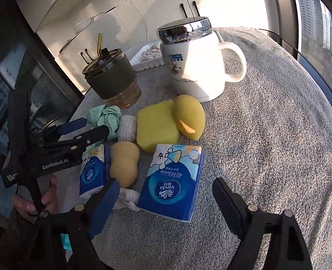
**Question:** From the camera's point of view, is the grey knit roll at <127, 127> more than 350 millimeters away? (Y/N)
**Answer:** N

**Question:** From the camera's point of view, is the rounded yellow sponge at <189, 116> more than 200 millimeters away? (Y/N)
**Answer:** N

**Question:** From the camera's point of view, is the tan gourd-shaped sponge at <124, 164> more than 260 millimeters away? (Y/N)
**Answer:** N

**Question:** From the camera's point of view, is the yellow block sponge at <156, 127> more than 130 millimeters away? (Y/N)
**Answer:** Y

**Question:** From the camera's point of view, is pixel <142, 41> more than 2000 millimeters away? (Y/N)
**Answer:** N

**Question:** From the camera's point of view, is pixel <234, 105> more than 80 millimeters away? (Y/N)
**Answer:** Y

